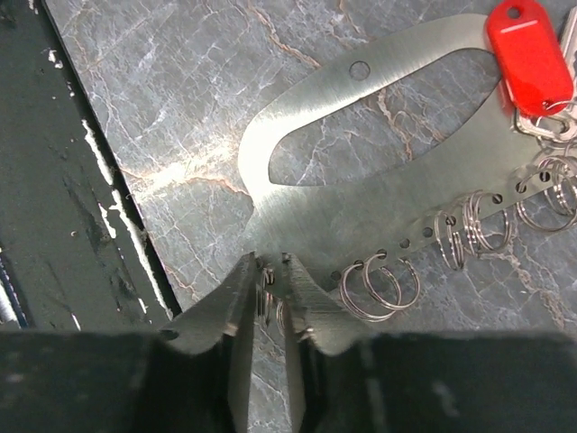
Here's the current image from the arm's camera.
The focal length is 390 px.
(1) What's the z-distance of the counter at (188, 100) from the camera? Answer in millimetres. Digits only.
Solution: 160
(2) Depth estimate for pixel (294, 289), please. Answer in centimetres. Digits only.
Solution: 10.6
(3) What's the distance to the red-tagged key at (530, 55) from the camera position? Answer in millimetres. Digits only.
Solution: 152
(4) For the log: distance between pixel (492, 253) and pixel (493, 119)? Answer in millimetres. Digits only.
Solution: 53
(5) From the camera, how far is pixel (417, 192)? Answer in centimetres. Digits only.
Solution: 15.7
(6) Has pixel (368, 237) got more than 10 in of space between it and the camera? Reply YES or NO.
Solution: NO.
